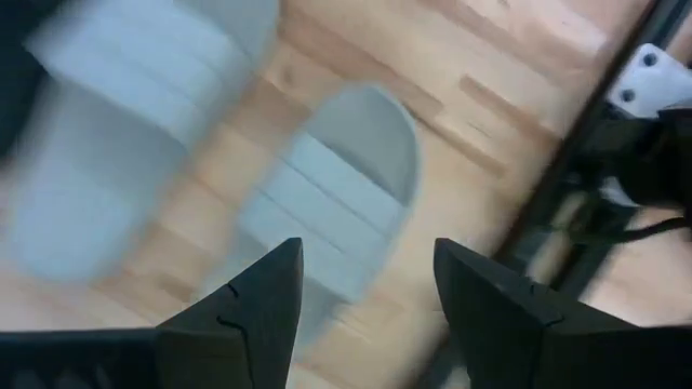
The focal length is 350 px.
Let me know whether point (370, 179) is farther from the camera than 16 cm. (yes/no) yes
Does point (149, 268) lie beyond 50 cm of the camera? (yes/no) no
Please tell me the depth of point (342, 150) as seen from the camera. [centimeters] about 25.4 cm
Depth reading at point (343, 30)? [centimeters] about 26.3 cm
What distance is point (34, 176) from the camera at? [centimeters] about 25.6 cm
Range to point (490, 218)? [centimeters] about 27.9 cm
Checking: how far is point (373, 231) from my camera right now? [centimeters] about 24.8 cm
